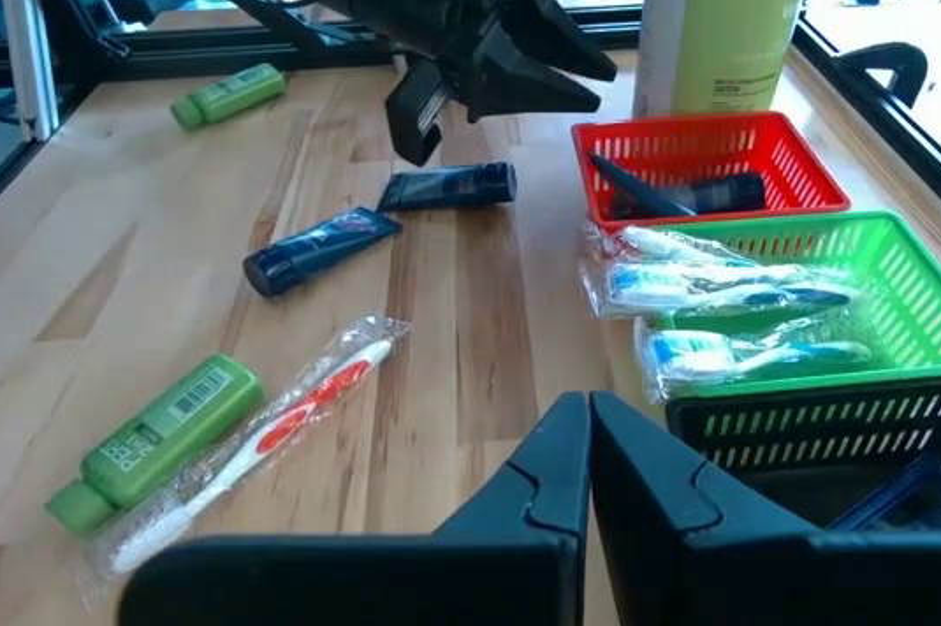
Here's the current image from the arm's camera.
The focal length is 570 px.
<question>Distance of the toothbrush located at (328, 391) from the lens? Answer in a sentence.</question>
<answer>From where the picture was taken, the toothbrush located at (328, 391) is about 30.9 cm away.</answer>
<question>Could you tell me the width of the green bottle located at (215, 394)? Answer in a sentence.</question>
<answer>To fit around the green bottle located at (215, 394), the fingers should spread 3.3 cm.</answer>
<question>Between the red basket located at (679, 148) and the green basket located at (922, 327), which is nearer the lens? Answer in a sentence.</question>
<answer>Of the two, the green basket located at (922, 327) and the red basket located at (679, 148), the one nearest the camera is the green basket.</answer>
